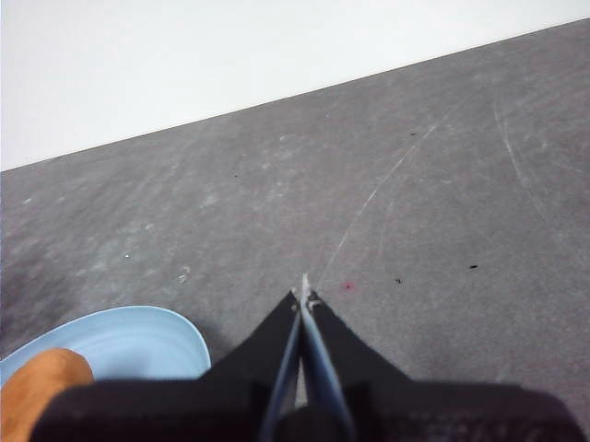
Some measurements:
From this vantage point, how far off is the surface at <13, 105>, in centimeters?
Around 78.8 cm.
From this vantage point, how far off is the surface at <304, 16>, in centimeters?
Around 69.5 cm.
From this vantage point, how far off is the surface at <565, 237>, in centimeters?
Around 29.4 cm.
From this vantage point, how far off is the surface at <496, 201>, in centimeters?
Around 34.7 cm.
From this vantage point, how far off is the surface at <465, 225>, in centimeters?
Around 33.2 cm.
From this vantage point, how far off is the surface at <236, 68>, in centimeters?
Around 74.4 cm.
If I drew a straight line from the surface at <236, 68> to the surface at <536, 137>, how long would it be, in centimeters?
Approximately 51.7 cm.
